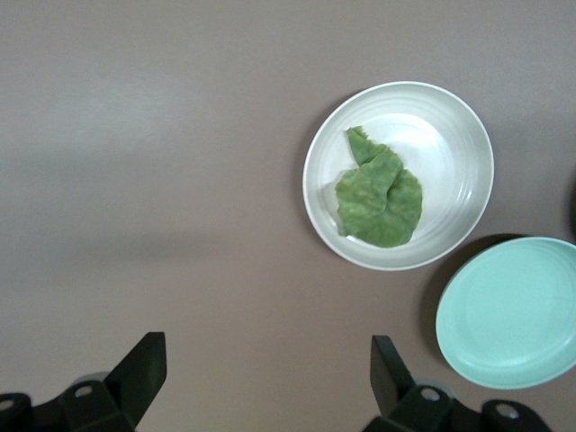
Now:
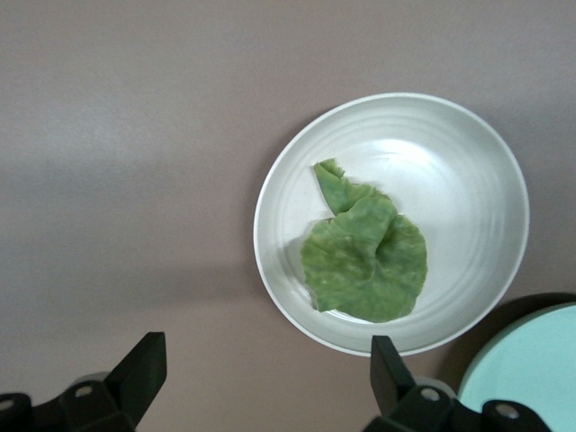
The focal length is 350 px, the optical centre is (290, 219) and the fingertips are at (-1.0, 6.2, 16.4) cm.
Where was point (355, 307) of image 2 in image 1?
[369, 234]
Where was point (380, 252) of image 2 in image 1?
[390, 194]
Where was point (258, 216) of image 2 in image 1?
[308, 163]
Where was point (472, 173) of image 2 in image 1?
[458, 142]
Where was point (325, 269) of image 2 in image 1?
[352, 201]
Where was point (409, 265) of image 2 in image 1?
[410, 205]
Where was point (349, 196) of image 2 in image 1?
[371, 153]
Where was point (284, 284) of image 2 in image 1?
[320, 215]
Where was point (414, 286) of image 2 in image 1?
[412, 221]
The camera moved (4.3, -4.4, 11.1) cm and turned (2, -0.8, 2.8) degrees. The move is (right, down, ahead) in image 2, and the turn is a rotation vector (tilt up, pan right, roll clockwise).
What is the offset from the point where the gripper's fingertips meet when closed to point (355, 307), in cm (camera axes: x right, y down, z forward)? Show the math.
Same point in image 1: (369, 234)
Lens distortion: small
Corrected for the turn = (369, 234) rotated by (-2, 0.8, -2.8) degrees = (375, 242)
Shift in y = 242 - 307 = -65 px
Pixels from centre = 242 - 219 = 23 px
Depth = (focal length * move down - pixels from centre * move ahead) / shift = (350 * (-4.4) - 23 * 11.1) / (-65) = (-1540 - 255.3) / (-65) = -1795.3 / (-65) = 27.6 cm
Right of the camera = (x - centre x) * depth / focal length = (355 - 290) * 27.6 / 350 = 5.1 cm
Down from the camera = (y - centre y) * depth / focal length = (307 - 219) * 27.6 / 350 = 6.9 cm
From the fingertips = (right, down, depth) - fingertips = (5.1, 6.9, 27.6) - (-1.0, 6.2, 16.4) = (6.1, 0.7, 11.2) cm
Between the fingers? no
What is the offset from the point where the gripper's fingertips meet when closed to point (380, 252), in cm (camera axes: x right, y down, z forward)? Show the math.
Same point in image 1: (390, 194)
Lens distortion: small
Corrected for the turn = (390, 194) rotated by (-2, 0.8, -2.8) degrees = (394, 201)
Shift in y = 201 - 252 = -51 px
Pixels from centre = 201 - 219 = -18 px
Depth = (focal length * move down - pixels from centre * move ahead) / shift = (350 * (-4.4) - (-18) * 11.1) / (-51) = (-1540 - (-199.8)) / (-51) = -1340.2 / (-51) = 26.3 cm
Right of the camera = (x - centre x) * depth / focal length = (380 - 290) * 26.3 / 350 = 6.8 cm
Down from the camera = (y - centre y) * depth / focal length = (252 - 219) * 26.3 / 350 = 2.5 cm
From the fingertips = (right, down, depth) - fingertips = (6.8, 2.5, 26.3) - (-1.0, 6.2, 16.4) = (7.8, -3.7, 9.9) cm
Between the fingers? no
